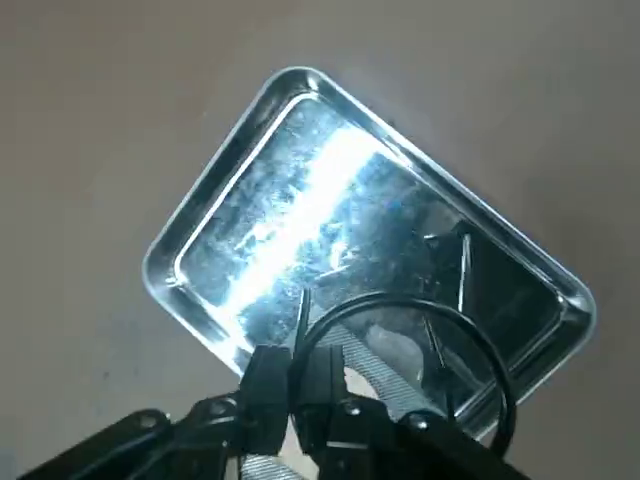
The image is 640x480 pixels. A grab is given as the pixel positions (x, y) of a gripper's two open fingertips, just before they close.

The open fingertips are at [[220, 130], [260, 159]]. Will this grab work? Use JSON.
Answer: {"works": true}

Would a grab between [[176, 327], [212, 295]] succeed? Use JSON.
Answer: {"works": true}

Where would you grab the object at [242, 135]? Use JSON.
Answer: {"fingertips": [[333, 132], [345, 63]]}

